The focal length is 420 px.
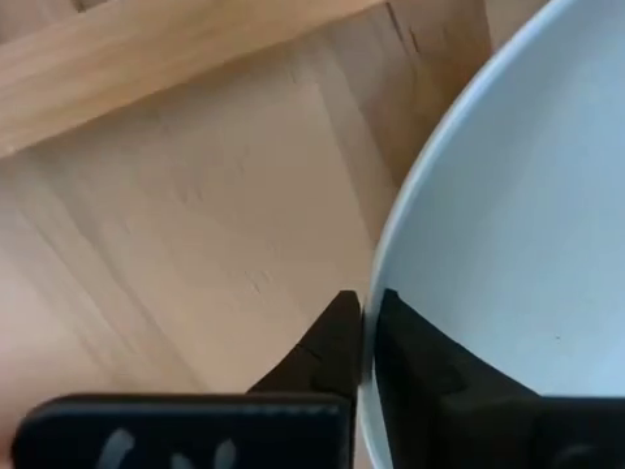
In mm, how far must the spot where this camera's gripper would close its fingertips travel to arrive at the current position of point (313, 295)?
26

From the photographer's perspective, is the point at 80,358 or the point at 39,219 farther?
the point at 80,358

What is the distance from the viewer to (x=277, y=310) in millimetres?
132

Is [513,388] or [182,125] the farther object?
[182,125]

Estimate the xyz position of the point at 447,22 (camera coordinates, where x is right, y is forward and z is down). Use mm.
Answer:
(33, 102, -52)

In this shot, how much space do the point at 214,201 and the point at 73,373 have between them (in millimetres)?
73

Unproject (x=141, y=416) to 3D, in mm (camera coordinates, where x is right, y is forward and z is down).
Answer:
(-14, 34, 15)

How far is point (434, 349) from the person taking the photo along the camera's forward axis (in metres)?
0.071

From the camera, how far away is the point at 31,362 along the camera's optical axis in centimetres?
13.0

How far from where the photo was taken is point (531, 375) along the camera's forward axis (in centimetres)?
13.3

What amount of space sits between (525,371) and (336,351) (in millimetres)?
93

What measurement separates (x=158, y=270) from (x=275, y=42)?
0.231 ft

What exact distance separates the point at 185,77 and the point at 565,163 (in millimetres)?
98

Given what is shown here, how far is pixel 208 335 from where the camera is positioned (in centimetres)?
13.3

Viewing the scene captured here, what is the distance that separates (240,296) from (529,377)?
0.316ft

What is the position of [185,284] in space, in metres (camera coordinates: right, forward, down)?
(-0.037, 0.125, 0.015)

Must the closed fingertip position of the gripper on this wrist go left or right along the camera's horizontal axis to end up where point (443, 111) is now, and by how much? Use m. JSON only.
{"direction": "right", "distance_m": 0.020}

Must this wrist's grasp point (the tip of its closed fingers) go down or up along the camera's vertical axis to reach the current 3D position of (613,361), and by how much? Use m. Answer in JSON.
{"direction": "down", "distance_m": 0.024}

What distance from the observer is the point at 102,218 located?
114mm

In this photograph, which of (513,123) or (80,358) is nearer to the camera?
(513,123)

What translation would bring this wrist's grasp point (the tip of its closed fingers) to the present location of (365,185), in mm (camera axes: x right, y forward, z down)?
(0, 10, -34)

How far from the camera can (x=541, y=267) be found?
12.2cm

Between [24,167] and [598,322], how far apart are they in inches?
6.66

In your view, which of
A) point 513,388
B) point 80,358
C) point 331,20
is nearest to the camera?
point 513,388

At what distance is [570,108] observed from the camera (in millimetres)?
103

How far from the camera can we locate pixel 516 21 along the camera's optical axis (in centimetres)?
10.1

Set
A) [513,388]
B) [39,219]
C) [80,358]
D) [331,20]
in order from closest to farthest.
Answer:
[513,388]
[331,20]
[39,219]
[80,358]
